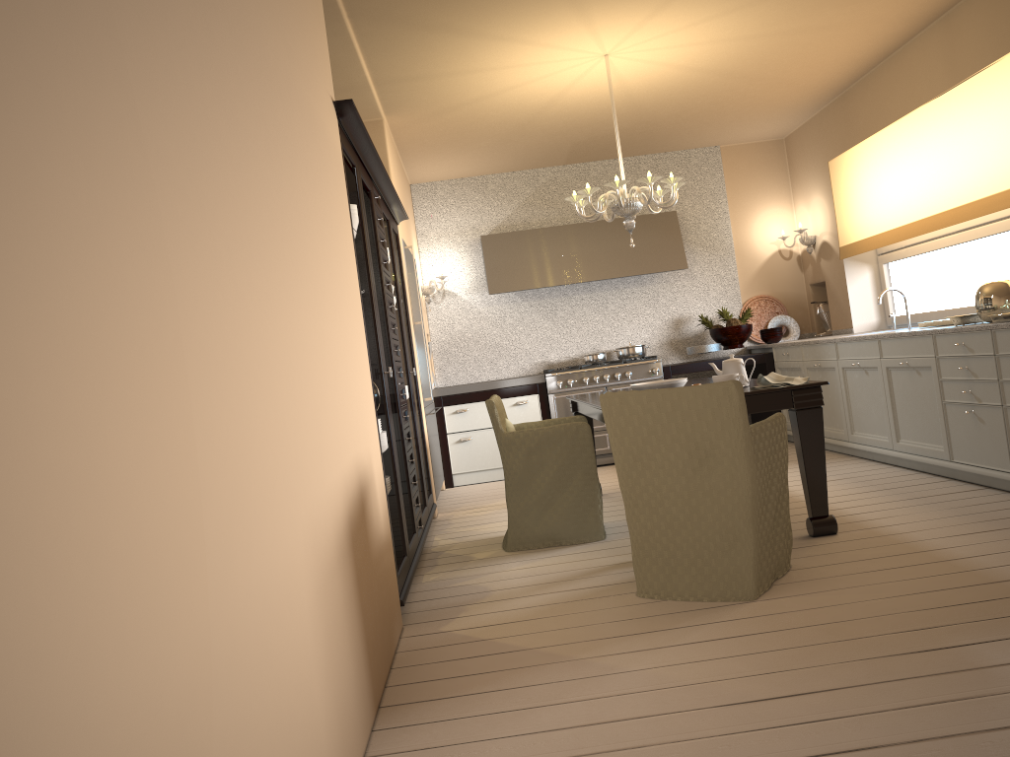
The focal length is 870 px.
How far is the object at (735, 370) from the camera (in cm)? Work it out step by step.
Edge pixels: (709, 365), (755, 365)
Real size ≈ 21.4 cm
Size in pixels = 755 - 709 = 46 px
Distance = focal length × real size / size in pixels = 870 × 21.4 / 46 = 404.7 cm
